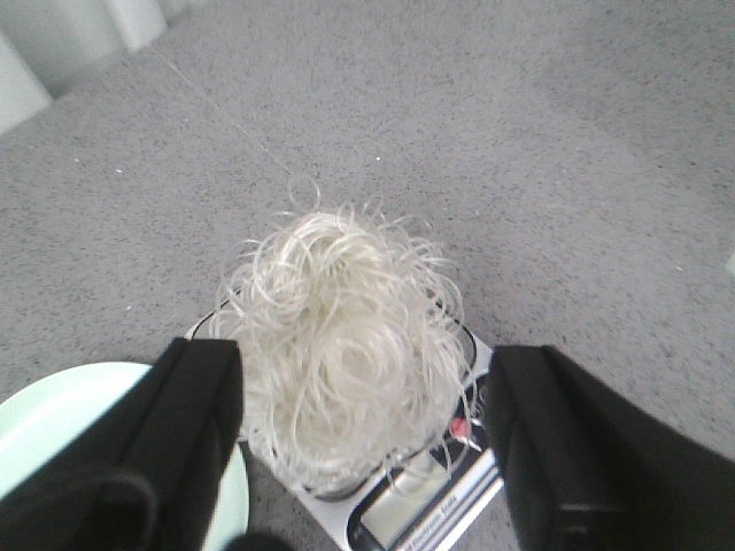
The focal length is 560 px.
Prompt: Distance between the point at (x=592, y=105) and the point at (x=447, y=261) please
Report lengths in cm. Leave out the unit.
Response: 20.5

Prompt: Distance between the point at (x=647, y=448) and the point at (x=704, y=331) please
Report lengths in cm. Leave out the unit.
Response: 37.8

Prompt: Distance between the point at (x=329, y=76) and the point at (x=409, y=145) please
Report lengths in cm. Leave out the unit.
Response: 10.3

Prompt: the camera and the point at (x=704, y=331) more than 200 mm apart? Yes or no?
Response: Yes.

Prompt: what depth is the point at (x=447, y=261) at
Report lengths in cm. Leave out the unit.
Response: 41.9

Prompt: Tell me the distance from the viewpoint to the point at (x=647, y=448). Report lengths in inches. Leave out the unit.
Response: 3.0

